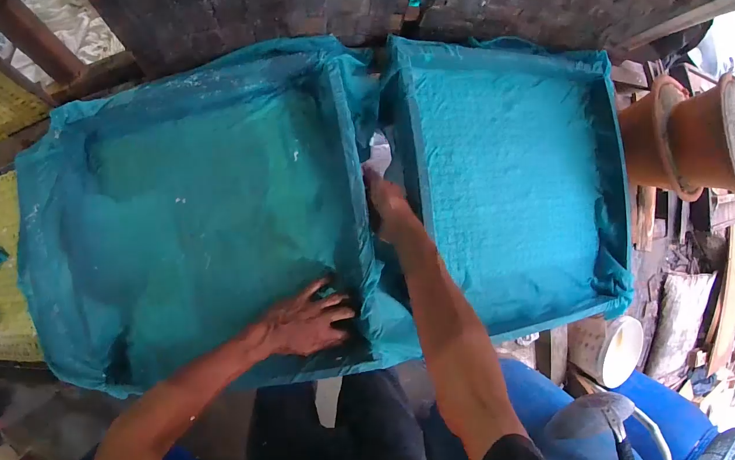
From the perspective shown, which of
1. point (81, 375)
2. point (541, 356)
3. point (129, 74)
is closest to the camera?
point (81, 375)

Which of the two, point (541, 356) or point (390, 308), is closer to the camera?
point (390, 308)

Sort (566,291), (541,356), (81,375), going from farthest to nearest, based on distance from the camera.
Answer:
1. (541,356)
2. (566,291)
3. (81,375)

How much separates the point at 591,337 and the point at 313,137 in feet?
4.734

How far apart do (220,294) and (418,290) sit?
1.053 ft

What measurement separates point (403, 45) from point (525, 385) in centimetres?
109.4

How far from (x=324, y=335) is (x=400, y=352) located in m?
0.129

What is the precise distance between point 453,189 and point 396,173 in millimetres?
108

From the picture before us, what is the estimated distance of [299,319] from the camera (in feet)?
1.718

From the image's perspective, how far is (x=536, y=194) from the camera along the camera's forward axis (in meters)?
0.665

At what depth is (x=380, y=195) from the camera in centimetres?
53.4

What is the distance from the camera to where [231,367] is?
422mm

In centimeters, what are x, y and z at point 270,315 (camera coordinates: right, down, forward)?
(-14.9, 13.3, 52.5)

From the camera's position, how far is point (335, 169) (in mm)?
586

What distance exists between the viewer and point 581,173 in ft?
2.253

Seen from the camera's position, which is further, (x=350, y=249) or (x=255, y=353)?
(x=350, y=249)

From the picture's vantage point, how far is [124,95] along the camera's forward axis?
1.460ft

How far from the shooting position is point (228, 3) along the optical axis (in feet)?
1.365

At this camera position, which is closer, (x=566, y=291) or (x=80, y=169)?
(x=80, y=169)

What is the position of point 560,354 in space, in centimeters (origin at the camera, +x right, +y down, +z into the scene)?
(87.6, 52.3, 133.9)

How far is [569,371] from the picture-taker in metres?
1.427

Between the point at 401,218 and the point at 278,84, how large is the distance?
12.10 inches

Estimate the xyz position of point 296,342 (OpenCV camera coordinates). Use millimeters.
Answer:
(-105, 172, 517)
